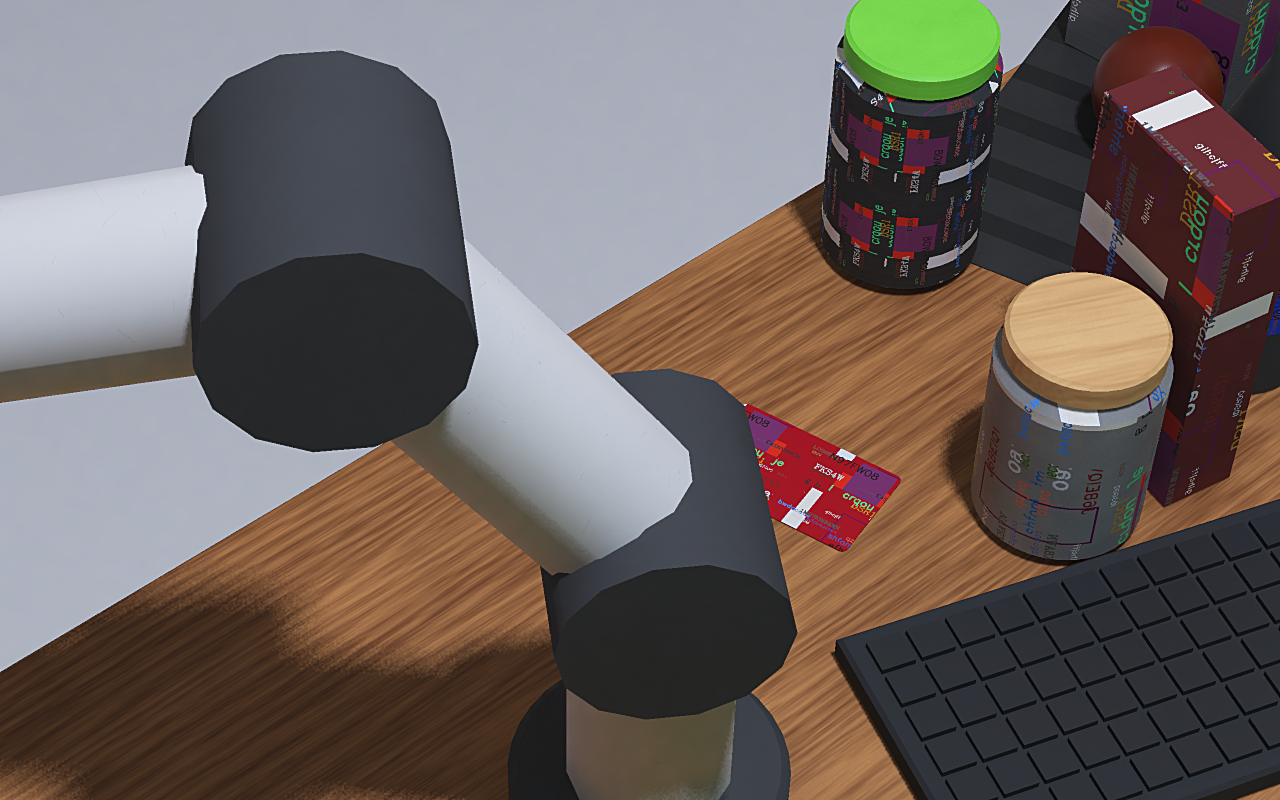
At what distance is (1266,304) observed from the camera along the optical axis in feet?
3.84

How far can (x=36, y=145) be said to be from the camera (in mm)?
2599

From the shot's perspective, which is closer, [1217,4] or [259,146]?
[259,146]

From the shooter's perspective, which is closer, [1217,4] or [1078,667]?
[1078,667]

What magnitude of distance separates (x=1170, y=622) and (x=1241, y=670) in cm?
3.7

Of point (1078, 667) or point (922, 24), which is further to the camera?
point (922, 24)

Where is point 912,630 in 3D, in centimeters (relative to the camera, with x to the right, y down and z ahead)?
(11.7, 9.9, 117.1)

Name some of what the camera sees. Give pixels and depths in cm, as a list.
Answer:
- jar [1072,415]: 115.0 cm

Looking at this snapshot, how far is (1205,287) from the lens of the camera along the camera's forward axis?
3.769ft

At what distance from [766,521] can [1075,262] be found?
0.32 meters

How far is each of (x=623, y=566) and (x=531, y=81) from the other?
177.7 centimetres

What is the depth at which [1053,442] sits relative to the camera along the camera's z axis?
3.811ft

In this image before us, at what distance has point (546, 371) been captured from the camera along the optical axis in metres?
0.90

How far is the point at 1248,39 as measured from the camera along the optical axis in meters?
1.40

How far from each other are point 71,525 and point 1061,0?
1158mm

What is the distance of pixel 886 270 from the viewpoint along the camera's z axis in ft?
4.34

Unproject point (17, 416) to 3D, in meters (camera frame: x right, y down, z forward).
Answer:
(-0.540, 0.014, 2.358)

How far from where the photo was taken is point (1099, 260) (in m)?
1.22
